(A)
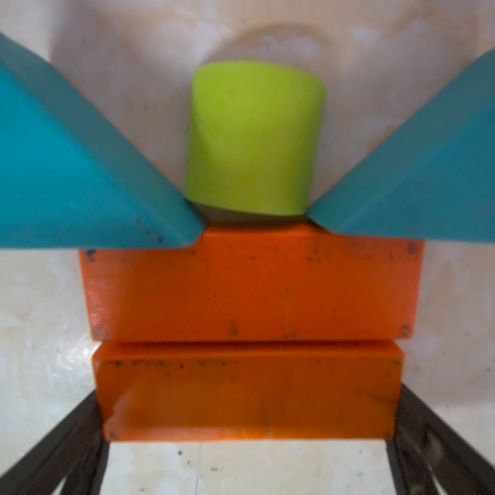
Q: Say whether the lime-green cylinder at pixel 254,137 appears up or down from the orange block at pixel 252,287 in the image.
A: Up.
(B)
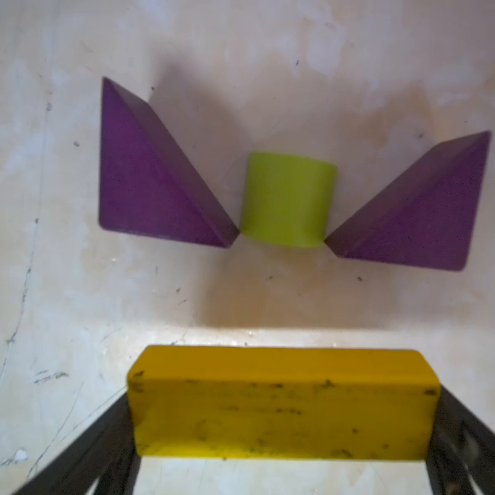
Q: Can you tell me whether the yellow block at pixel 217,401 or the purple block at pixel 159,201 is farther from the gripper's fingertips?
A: The purple block.
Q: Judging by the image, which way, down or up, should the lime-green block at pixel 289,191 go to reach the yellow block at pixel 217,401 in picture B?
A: Down.
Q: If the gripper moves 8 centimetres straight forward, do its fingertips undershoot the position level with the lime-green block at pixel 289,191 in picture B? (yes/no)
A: No.
